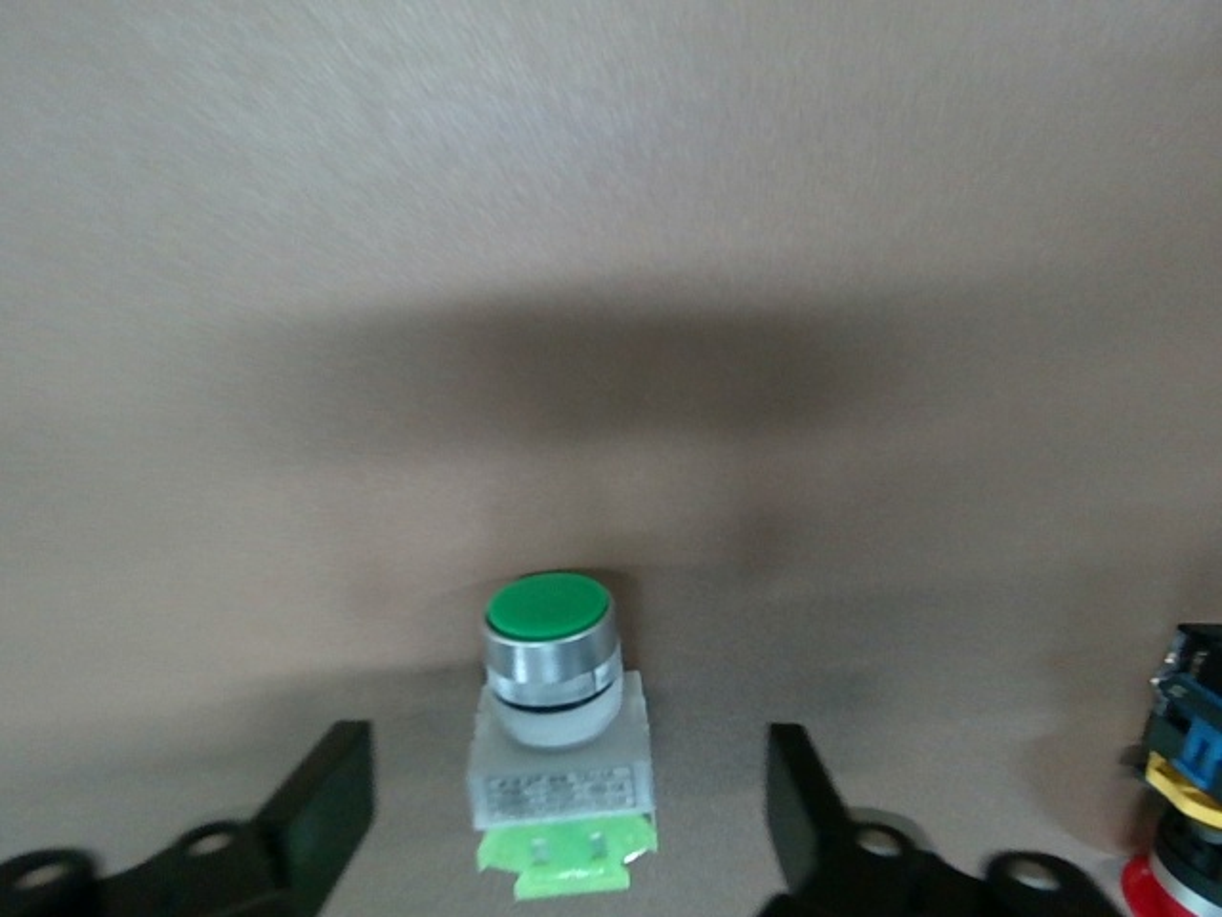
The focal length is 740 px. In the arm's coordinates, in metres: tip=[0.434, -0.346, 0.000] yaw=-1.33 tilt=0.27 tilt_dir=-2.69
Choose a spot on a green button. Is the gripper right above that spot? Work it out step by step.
Green button: at (545, 606)
Where the gripper would land: (570, 746)
Offset right in the image ~ -0.004 m
Offset up in the image ~ 0.035 m
Image right, in the arm's axes = (cos(yaw), sin(yaw)) = (cos(-1.33), sin(-1.33)) = (0.238, -0.971)
Image up, in the arm's axes = (-sin(yaw), cos(yaw)) = (0.971, 0.238)
Move = offset right * image right + offset up * image up = -0.004 * (0.238, -0.971) + 0.035 * (0.971, 0.238) = (0.033, 0.012) m
Goal = tip + move = (0.434, -0.346) + (0.033, 0.012) = (0.467, -0.334) m
Length of the move = sqrt(0.033**2 + 0.012**2) = 0.035 m
Lined up (within 0.02 m)? 0.035 >= 0.02, so no
